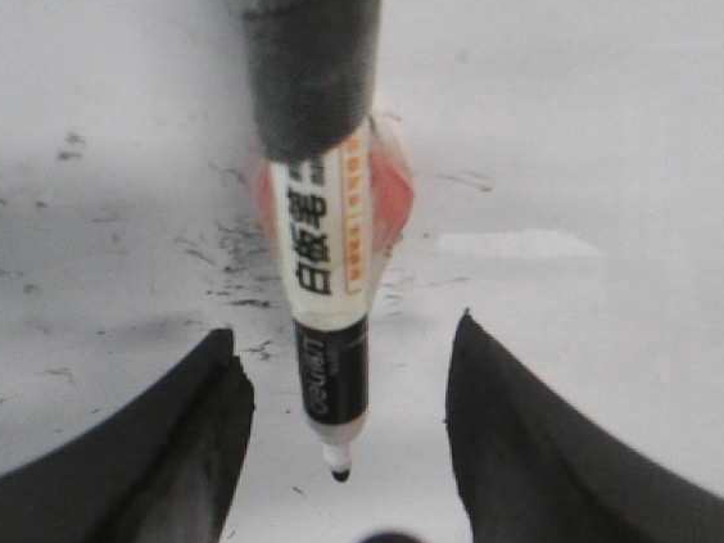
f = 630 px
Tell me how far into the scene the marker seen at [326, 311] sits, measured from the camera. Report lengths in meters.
0.112 m or so.
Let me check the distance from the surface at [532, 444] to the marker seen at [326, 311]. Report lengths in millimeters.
Just about 42 mm.
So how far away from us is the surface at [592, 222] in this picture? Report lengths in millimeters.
133 mm.
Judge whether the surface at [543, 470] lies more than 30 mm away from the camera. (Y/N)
Y.
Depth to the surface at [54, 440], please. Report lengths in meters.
Close to 0.178 m.
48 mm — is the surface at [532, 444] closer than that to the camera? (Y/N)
N.
